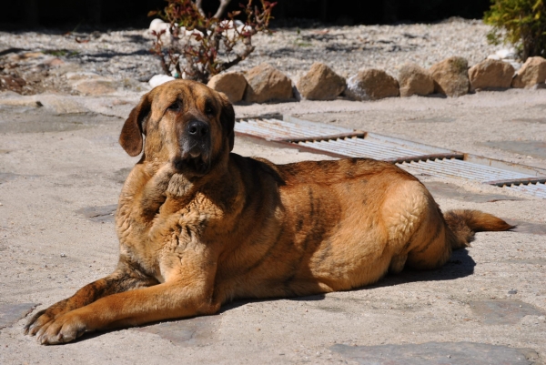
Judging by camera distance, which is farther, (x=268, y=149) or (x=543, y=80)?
(x=543, y=80)

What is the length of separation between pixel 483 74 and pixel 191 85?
10220 mm

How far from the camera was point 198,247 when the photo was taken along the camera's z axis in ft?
14.9

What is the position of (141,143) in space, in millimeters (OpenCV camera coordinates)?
(-815, -242, 4859)

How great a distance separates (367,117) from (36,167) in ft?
18.2

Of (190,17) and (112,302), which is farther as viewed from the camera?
(190,17)

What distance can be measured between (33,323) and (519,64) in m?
13.3

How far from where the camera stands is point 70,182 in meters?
7.76

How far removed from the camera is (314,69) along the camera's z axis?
512 inches

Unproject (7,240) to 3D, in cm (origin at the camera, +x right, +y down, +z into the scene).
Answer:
(-199, 44, 588)

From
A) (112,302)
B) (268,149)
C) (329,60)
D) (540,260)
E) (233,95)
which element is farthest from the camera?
(329,60)

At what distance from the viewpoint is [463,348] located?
13.3ft

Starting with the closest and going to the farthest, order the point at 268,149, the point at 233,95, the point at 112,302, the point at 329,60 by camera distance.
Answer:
1. the point at 112,302
2. the point at 268,149
3. the point at 233,95
4. the point at 329,60

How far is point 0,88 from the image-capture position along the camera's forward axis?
13172mm

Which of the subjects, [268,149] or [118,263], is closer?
[118,263]

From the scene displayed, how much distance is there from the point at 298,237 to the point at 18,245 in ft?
7.19

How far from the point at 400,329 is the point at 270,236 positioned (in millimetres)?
1017

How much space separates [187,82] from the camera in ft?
15.9

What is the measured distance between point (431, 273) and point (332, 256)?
85 centimetres

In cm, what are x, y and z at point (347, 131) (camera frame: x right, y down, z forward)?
(101, -69, 1066)

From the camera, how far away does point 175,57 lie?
13.2m

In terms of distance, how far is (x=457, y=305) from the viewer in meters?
4.77

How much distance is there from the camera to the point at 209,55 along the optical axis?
13031mm
